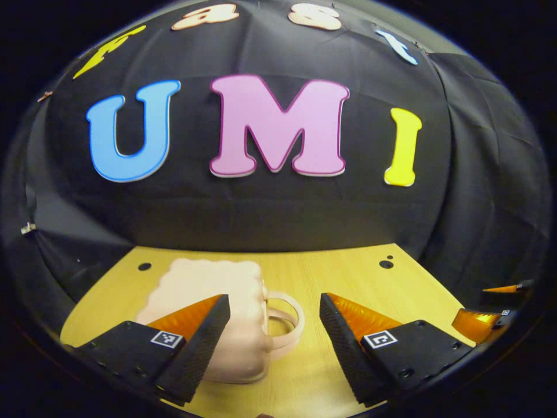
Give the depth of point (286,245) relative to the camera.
about 61.8 cm

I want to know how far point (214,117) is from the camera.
about 38.5 cm

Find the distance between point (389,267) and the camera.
about 53.3 cm

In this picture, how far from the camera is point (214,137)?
about 40.5 cm

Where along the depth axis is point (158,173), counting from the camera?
about 42.0 cm

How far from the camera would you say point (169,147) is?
about 39.2 cm

